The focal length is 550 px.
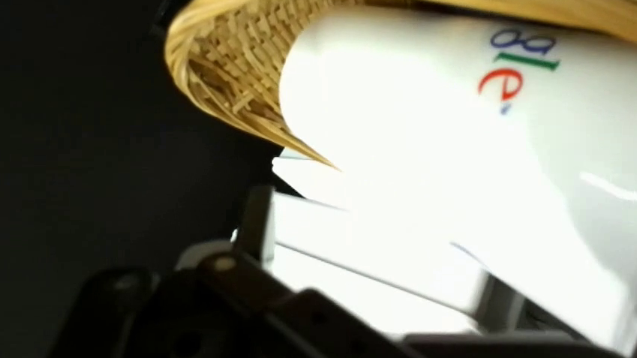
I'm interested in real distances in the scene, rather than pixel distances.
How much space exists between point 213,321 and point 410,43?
0.101 meters

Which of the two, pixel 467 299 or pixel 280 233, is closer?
pixel 467 299

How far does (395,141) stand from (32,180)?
14.96 inches

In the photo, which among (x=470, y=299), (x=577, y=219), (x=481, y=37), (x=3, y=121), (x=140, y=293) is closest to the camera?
(x=140, y=293)

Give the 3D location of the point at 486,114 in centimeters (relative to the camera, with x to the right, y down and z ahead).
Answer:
(4.4, -1.7, 14.4)

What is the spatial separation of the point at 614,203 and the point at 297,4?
0.123 metres

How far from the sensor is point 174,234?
19.82 inches

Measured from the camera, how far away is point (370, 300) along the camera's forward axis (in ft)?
0.919

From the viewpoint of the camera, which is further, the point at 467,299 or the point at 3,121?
the point at 3,121

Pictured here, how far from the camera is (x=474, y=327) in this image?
24.7cm

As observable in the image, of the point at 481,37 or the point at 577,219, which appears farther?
the point at 481,37

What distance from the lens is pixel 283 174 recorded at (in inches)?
15.05

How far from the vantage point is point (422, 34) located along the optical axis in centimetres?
16.4

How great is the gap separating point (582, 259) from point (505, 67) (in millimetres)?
52

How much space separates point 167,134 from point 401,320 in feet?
0.957

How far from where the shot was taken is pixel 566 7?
0.343ft

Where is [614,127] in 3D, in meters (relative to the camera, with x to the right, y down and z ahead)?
(0.067, -0.012, 0.124)

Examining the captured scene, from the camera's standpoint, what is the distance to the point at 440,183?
160mm

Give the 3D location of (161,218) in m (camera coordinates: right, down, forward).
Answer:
(-0.140, 0.035, 0.495)

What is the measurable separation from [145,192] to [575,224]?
412 millimetres

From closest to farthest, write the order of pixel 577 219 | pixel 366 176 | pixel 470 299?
1. pixel 577 219
2. pixel 366 176
3. pixel 470 299

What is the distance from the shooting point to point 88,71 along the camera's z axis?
0.443 metres

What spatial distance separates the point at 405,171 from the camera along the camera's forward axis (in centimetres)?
16.9
